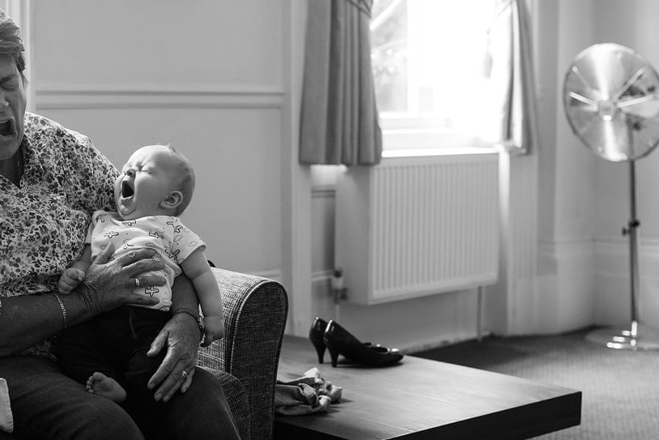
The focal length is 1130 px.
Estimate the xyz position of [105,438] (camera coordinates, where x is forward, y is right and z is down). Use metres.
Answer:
(1.89, -0.38, 0.37)

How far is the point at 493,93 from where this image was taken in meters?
4.89

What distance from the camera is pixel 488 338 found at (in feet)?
16.7

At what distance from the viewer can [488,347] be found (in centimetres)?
487

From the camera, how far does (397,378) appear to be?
2.98 m

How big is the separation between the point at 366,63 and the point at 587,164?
1639 millimetres

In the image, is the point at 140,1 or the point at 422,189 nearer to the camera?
the point at 140,1

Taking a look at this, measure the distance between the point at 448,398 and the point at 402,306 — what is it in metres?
1.93

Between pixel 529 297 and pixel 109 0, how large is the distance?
2.50m

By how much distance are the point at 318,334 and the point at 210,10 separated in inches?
52.7

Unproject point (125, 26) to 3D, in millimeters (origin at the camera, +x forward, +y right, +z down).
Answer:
(3622, -663, -628)

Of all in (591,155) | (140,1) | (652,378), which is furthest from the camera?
(591,155)

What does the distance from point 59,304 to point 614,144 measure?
3179mm

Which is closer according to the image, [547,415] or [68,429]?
[68,429]

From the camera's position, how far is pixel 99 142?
3.56m

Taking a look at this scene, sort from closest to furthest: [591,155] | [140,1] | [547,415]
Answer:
1. [547,415]
2. [140,1]
3. [591,155]

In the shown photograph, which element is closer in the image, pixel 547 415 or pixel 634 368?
pixel 547 415

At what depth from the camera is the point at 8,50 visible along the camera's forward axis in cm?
218

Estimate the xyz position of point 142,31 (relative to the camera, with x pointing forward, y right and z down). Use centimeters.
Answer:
(367, -61, -62)

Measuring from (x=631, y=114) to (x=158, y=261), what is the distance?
3.00 meters

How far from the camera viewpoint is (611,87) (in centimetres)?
472

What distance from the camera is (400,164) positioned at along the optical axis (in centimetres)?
444

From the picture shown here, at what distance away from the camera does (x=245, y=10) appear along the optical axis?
13.1ft
